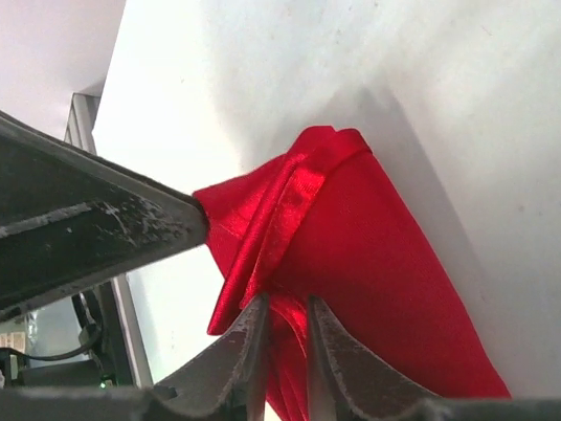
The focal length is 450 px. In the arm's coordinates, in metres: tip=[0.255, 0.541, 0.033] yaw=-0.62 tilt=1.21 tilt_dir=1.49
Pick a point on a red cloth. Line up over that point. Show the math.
Red cloth: pixel (316, 235)
Where the gripper would land: (286, 302)
Error right in the picture ≈ 0.017 m
Error up in the picture ≈ 0.021 m
Picture right, in the arm's axes = (cos(yaw), sin(yaw)) = (cos(-0.62), sin(-0.62)) = (0.814, -0.581)
Picture up, in the arm's axes = (-sin(yaw), cos(yaw)) = (0.581, 0.814)
Move = error right · picture right + error up · picture up = 0.017 · (0.814, -0.581) + 0.021 · (0.581, 0.814) = (0.026, 0.007) m
Target = tip + move = (0.255, 0.541) + (0.026, 0.007) = (0.281, 0.548) m
Length of the move = √(0.026² + 0.007²) = 0.027 m
Already lined up (within 0.02 m)? 0.027 ≥ 0.02, so no
